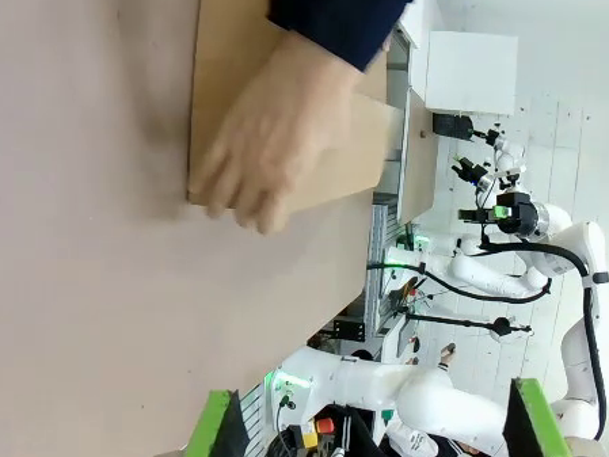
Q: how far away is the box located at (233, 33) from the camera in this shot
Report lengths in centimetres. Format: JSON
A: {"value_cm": 43.1}
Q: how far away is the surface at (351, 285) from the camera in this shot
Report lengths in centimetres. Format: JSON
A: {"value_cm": 108.1}
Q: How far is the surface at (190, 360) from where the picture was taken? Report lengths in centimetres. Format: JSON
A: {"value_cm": 50.5}
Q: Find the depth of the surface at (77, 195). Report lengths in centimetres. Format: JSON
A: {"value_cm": 33.9}
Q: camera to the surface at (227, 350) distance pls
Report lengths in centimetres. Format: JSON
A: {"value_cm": 58.3}
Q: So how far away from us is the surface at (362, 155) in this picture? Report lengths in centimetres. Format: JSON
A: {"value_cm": 65.9}
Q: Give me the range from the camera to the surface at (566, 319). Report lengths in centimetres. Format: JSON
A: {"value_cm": 315.1}
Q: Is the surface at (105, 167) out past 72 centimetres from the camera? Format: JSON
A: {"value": false}
